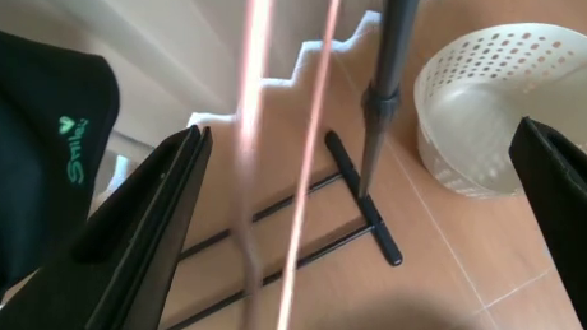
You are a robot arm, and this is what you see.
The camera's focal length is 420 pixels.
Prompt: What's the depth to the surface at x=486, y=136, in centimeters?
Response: 111.1

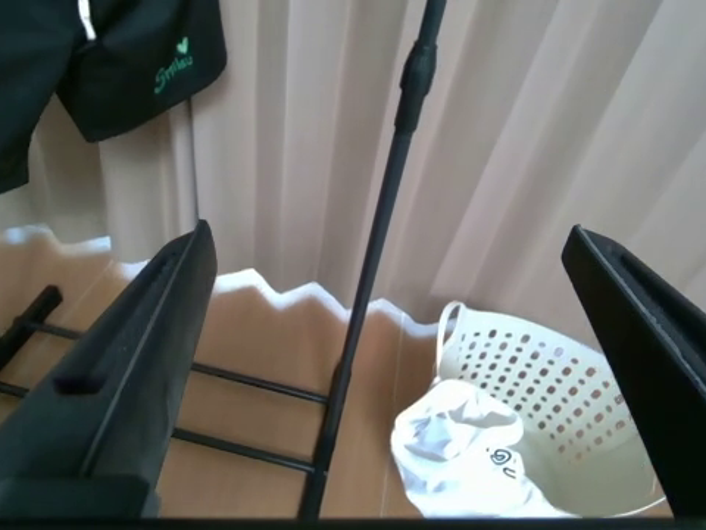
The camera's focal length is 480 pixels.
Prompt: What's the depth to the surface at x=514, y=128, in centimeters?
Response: 94.7

